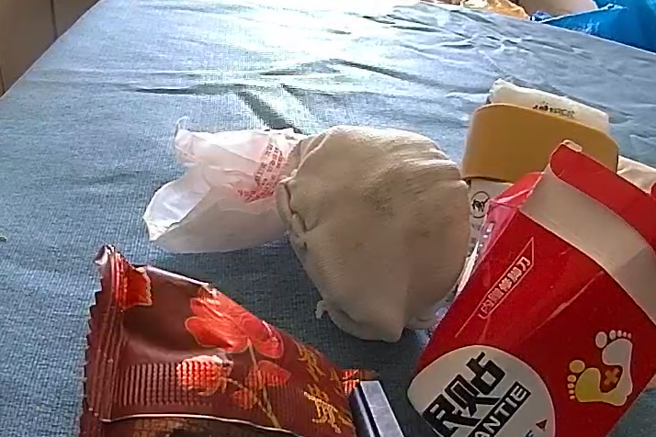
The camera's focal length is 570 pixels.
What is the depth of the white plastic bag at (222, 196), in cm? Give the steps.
Actual size ≈ 4.2 cm
Edge pixels: (221, 252), (225, 131)
Size in pixels = √((225 - 221)² + (252 - 131)²) = 121 px
Depth = focal length × actual size / size in pixels = 570 × 4.2 / 121 = 19.8 cm
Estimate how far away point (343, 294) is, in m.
0.16
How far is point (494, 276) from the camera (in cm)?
14.2
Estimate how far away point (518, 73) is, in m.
0.40
